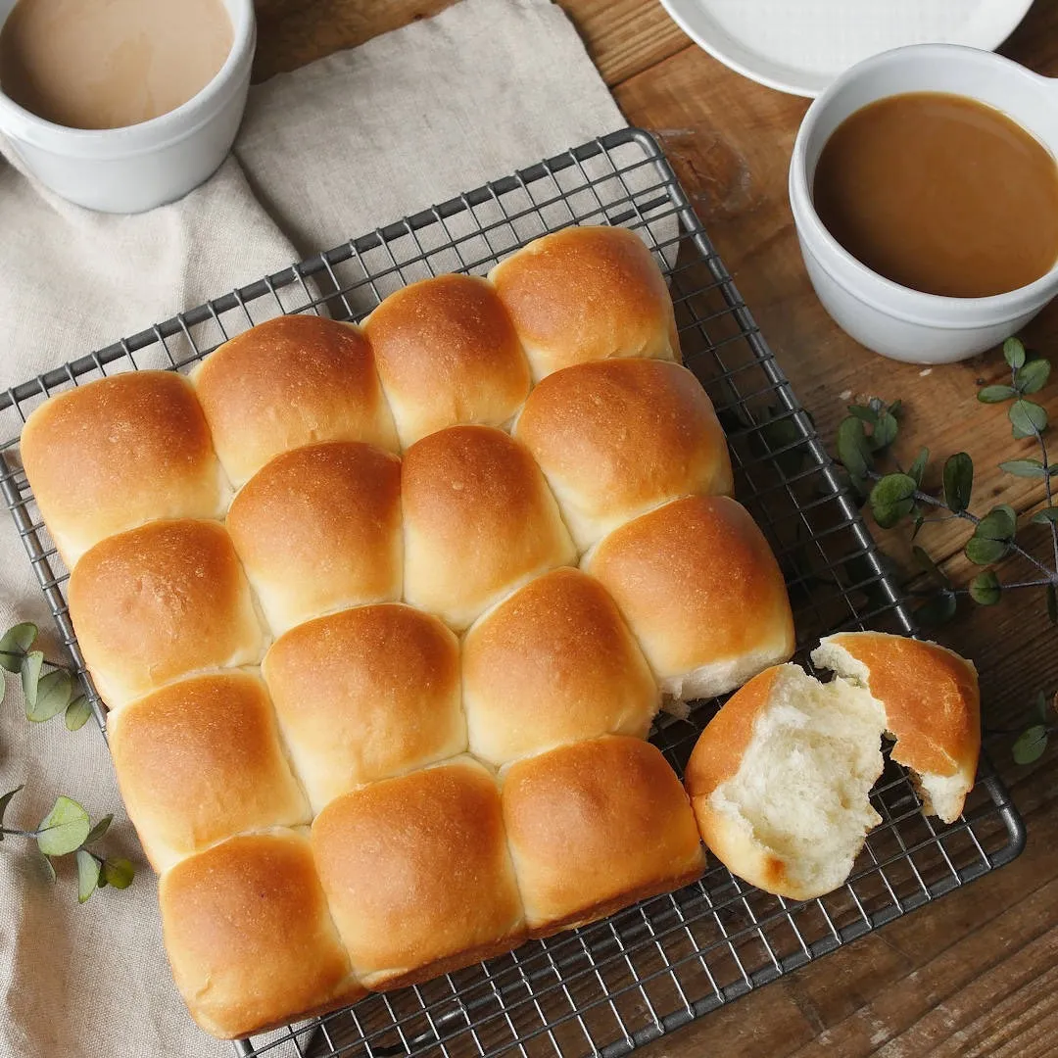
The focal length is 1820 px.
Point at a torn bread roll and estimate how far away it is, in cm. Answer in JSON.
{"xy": [830, 757], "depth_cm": 52.9}
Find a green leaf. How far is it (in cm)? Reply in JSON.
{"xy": [854, 448], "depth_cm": 60.8}
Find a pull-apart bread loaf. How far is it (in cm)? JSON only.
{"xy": [409, 621], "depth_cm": 53.1}
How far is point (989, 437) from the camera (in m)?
0.630
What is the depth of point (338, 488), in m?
0.538
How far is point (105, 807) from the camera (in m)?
0.601
